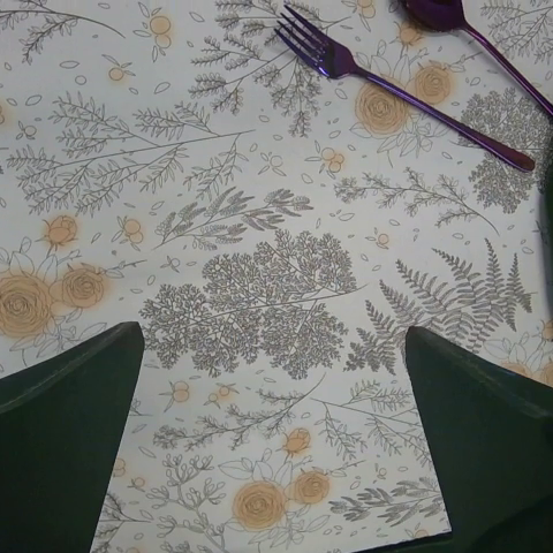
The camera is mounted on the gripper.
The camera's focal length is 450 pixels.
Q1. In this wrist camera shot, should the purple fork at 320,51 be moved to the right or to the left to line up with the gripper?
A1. left

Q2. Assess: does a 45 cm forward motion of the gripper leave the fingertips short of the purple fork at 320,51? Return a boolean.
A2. false

